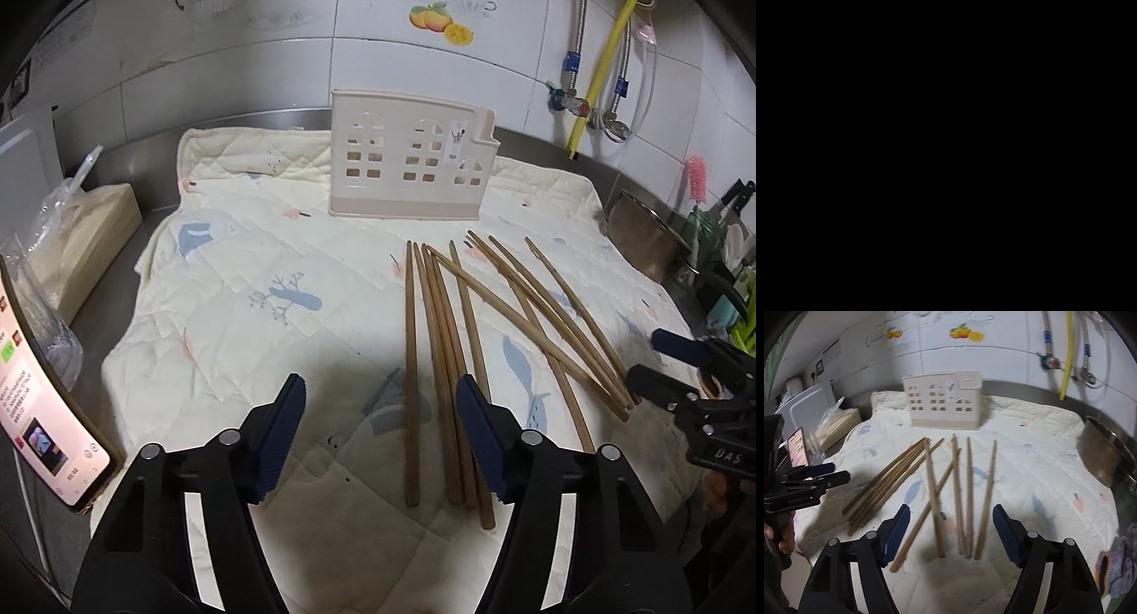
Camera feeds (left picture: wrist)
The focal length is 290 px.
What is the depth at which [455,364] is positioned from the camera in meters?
0.190

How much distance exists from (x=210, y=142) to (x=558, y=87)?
55.9 cm

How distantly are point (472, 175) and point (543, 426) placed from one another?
0.903 ft

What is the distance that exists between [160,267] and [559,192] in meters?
0.620

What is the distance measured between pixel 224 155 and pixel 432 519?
16.79 inches

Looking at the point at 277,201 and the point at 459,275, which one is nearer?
the point at 459,275

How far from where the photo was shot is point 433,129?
25.6 cm

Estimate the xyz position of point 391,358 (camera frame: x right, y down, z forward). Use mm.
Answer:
(7, 36, 193)

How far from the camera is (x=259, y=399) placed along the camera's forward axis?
15.9cm

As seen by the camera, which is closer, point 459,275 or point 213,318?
point 213,318

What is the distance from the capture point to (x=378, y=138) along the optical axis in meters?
0.261

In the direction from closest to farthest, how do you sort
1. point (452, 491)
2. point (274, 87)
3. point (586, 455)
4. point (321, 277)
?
point (586, 455), point (452, 491), point (321, 277), point (274, 87)

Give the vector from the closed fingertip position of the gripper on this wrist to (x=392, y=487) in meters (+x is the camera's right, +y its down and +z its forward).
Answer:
(0.006, 0.061, 0.001)

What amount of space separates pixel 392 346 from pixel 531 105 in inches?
18.88

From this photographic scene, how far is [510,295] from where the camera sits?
251mm

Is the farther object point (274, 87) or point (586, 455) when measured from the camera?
point (274, 87)

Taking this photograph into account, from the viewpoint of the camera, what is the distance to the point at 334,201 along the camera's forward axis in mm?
313

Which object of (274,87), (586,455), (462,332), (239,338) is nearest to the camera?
(586,455)

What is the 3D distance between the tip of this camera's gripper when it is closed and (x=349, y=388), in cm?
5.0

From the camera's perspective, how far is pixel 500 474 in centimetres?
6.5

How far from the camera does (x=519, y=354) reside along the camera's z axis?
0.664ft

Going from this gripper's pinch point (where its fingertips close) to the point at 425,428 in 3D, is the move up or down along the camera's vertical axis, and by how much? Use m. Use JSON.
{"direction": "down", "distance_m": 0.037}

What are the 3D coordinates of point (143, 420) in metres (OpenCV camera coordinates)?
(-0.151, 0.073, 0.128)

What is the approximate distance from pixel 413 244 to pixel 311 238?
4.09 inches

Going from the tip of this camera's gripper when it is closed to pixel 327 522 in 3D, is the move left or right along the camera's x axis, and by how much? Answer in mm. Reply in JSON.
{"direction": "left", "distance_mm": 27}

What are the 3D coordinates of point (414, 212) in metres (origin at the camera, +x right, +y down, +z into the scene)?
(0.040, -0.110, 0.328)

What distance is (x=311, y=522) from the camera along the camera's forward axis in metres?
0.113
